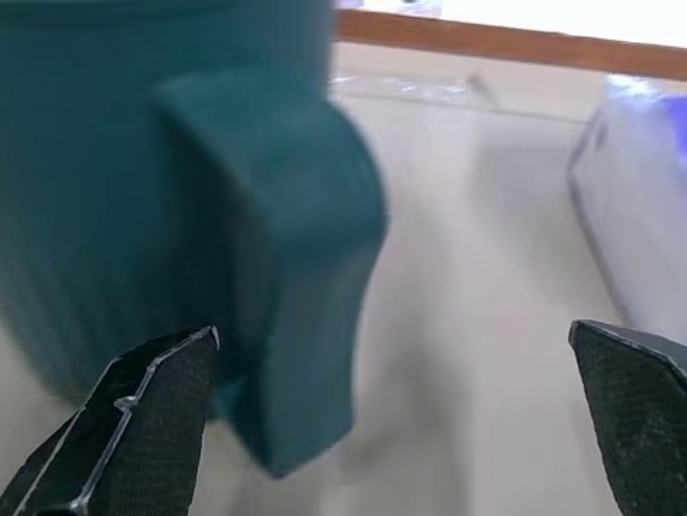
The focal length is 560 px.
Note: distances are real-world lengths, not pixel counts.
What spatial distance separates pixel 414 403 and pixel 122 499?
8.9 centimetres

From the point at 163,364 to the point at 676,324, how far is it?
0.455 feet

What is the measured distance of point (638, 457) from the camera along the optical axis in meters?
0.077

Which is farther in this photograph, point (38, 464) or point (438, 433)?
point (438, 433)

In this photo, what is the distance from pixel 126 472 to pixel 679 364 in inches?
2.78

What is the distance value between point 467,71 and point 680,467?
0.291 meters

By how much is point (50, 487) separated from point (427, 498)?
0.085m

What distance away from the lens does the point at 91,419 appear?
0.064m

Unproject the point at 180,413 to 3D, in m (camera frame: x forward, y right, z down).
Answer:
(0.078, -0.023, 0.022)

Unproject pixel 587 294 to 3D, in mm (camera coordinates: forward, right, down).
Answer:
(187, 82, 12)

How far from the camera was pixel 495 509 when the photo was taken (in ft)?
0.391

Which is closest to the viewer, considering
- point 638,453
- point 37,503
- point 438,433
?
point 37,503

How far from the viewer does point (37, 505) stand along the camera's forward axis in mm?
54

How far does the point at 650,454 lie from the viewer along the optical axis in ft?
0.243

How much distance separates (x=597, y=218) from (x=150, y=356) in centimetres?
17.6

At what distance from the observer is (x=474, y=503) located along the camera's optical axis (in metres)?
0.120

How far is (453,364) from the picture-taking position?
150 millimetres

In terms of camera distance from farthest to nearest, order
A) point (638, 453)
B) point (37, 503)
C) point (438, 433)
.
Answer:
point (438, 433), point (638, 453), point (37, 503)

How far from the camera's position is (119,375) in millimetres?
71

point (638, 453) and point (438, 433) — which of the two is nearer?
point (638, 453)

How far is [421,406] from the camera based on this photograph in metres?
0.138

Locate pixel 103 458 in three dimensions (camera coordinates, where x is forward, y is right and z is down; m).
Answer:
(0.059, -0.026, 0.022)

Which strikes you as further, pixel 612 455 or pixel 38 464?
pixel 612 455
